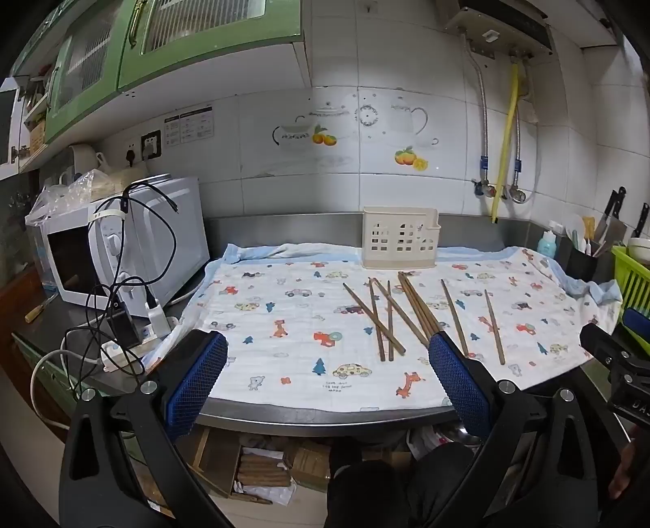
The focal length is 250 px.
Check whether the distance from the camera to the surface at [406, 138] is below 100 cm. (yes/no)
Yes.
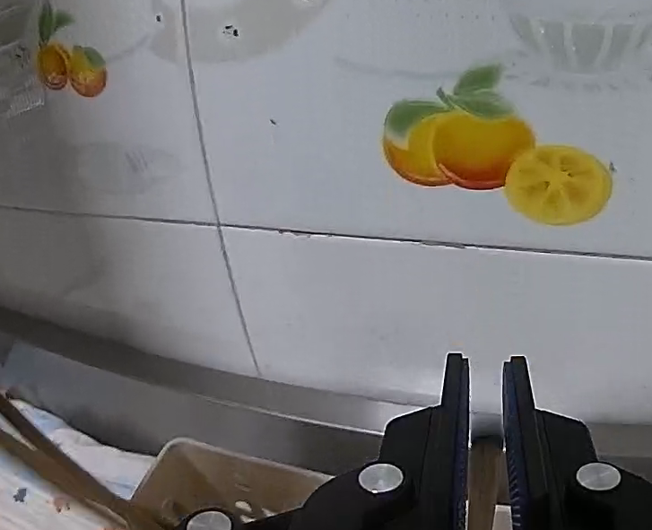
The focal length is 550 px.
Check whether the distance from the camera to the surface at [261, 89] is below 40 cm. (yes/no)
Yes.
